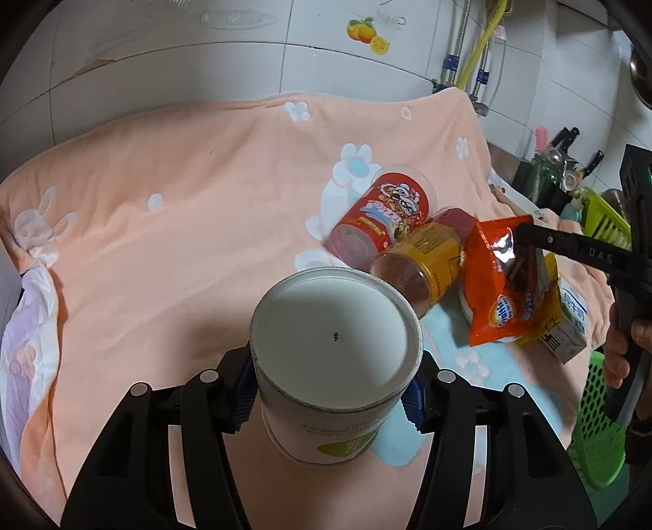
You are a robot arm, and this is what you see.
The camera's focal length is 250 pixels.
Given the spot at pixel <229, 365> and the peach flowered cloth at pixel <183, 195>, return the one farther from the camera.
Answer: peach flowered cloth at pixel <183, 195>
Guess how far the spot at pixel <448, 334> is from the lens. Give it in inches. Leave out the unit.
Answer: 8.2
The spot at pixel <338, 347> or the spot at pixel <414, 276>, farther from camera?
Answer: spot at pixel <414, 276>
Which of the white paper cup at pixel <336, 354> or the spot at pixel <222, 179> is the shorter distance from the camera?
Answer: white paper cup at pixel <336, 354>
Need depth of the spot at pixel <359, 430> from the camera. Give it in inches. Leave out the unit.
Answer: 2.7
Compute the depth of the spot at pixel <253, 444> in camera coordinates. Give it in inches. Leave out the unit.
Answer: 4.8
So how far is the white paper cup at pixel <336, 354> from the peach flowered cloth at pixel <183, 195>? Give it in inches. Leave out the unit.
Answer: 11.5
